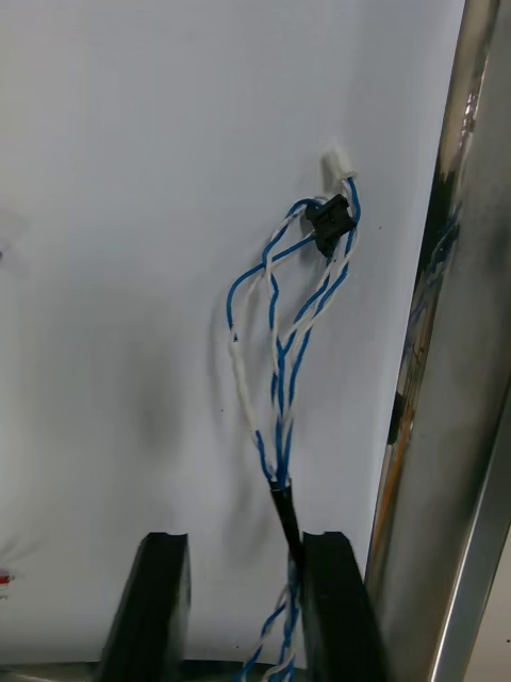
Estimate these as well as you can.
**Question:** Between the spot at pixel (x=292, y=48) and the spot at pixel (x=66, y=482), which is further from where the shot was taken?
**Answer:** spot at pixel (x=66, y=482)

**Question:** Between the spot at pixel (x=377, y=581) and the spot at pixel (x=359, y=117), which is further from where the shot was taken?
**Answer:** spot at pixel (x=377, y=581)

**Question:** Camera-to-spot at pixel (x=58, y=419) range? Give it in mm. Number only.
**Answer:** 120

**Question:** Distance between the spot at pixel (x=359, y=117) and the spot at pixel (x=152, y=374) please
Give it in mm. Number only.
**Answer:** 86

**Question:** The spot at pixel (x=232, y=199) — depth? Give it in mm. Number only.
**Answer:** 107

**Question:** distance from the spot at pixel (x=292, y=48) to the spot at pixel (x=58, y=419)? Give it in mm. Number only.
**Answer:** 114

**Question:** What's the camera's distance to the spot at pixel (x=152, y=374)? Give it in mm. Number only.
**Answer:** 118

